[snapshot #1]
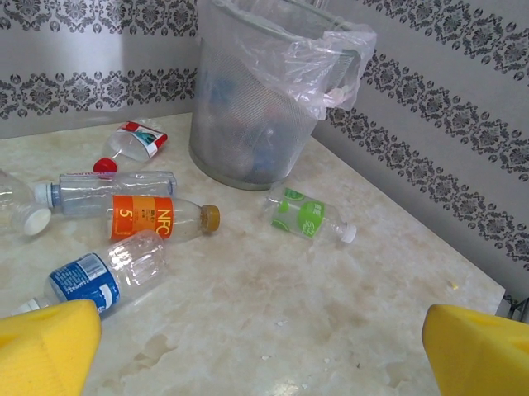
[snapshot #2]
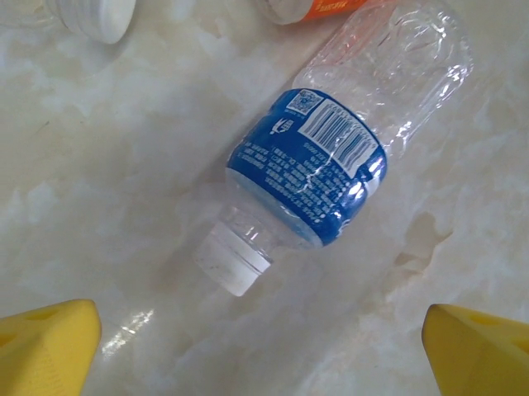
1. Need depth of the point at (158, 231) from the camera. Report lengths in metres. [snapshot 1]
0.431 m
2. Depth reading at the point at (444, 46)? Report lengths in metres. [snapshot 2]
0.154 m
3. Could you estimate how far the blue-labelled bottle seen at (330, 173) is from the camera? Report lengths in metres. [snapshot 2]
0.126 m
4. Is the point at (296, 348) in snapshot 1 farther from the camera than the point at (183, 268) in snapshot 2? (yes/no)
yes
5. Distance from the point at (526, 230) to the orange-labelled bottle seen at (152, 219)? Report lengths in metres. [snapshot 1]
0.669 m
